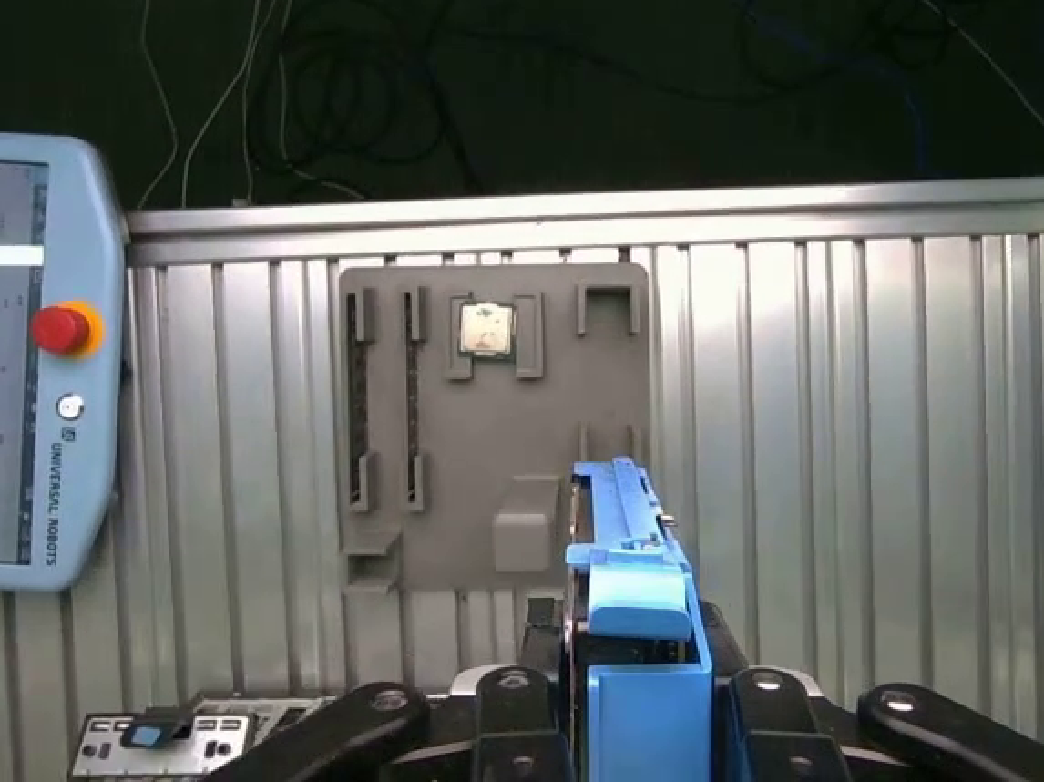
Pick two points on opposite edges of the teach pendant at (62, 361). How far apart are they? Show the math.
True span ~ 29.1 cm
Endpoints: (62, 137), (62, 589)
Apparent span = 589 - 137 = 452 px
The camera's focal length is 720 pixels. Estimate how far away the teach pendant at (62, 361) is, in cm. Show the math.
Depth = focal length * true span / apparent span = 720 * 29.1 / 452 = 46.4 cm
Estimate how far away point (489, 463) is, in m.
0.486
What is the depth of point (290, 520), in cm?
49.8
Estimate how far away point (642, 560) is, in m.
0.142
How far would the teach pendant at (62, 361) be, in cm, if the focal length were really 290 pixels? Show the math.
Depth = focal length * true span / apparent span = 290 * 29.1 / 452 = 18.7 cm
